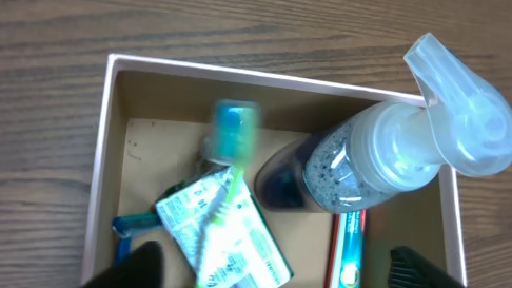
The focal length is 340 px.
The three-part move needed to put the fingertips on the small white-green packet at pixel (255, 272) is 1 centimetre to the left, 10 centimetres down and 8 centimetres forward.
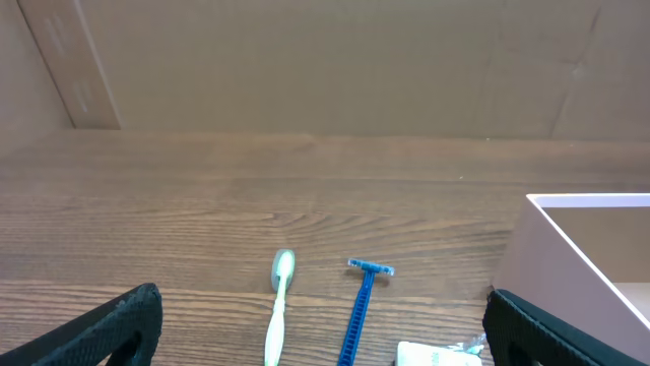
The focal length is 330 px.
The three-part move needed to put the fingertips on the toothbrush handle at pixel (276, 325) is 4 centimetres to the left, 14 centimetres down and 11 centimetres forward.
